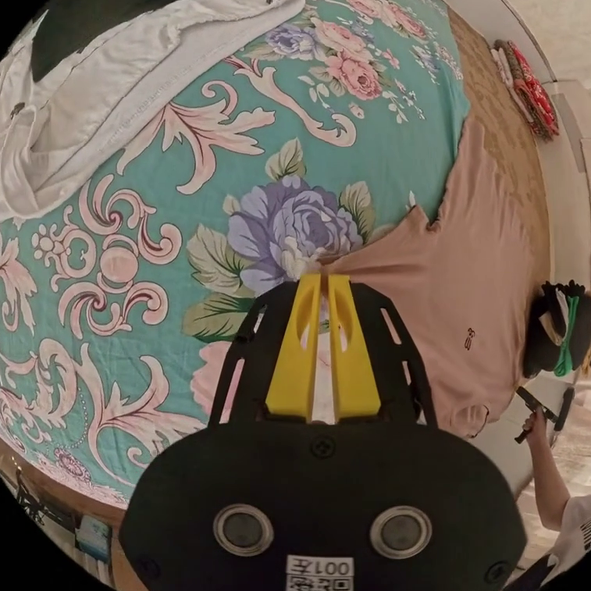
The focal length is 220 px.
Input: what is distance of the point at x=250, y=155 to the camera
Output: 21.2 centimetres
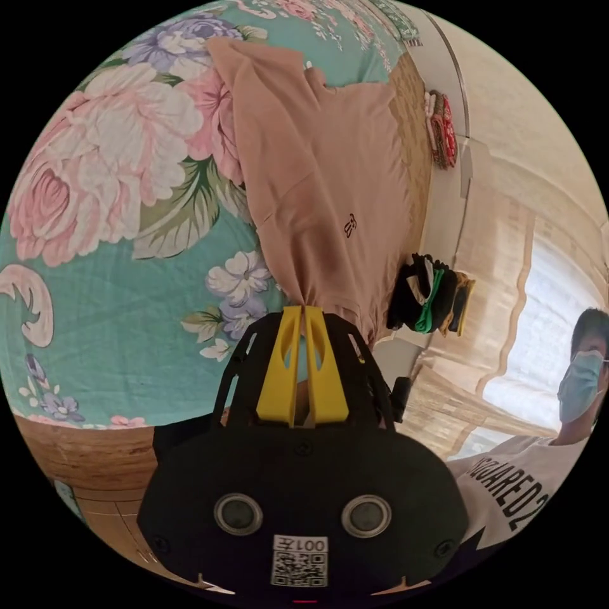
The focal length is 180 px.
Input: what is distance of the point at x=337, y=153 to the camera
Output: 23.3 centimetres
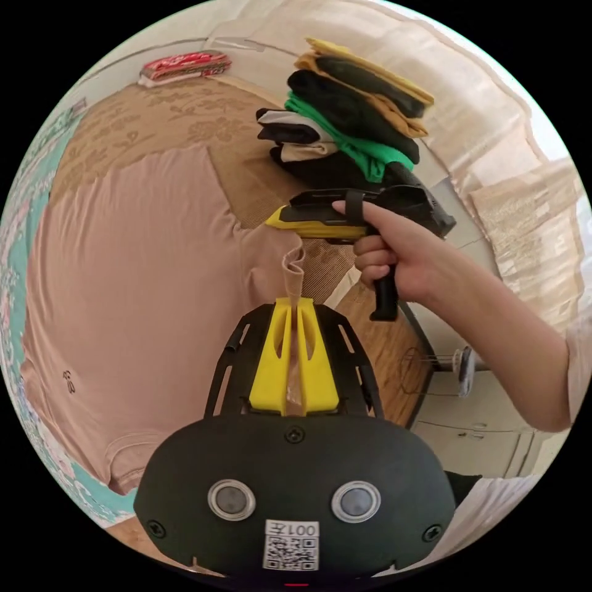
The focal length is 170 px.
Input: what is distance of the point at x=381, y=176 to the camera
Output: 37.7 centimetres
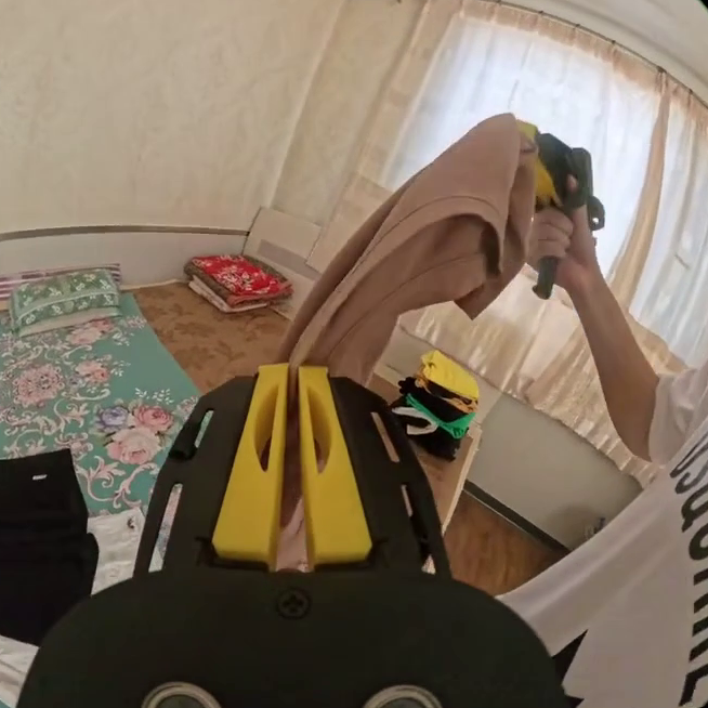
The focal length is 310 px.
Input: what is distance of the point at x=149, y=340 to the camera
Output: 151.2 centimetres
